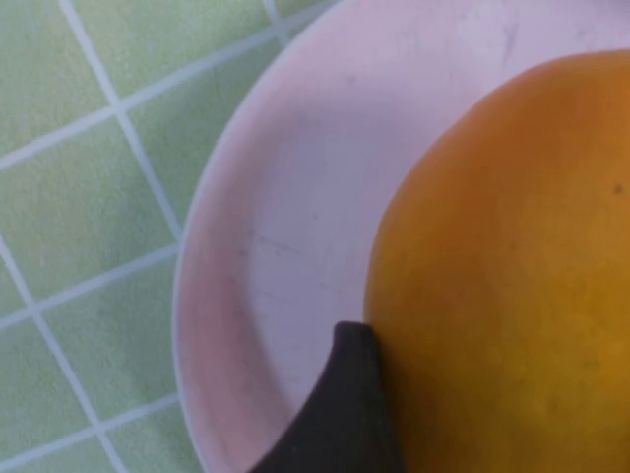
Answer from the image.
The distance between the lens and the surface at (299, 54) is 14.3 cm.
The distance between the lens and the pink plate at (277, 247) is 16.3 cm.
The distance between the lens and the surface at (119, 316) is 17.5 cm.
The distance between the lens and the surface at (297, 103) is 14.9 cm.
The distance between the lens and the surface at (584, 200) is 8.1 cm.
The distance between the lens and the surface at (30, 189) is 17.1 cm.
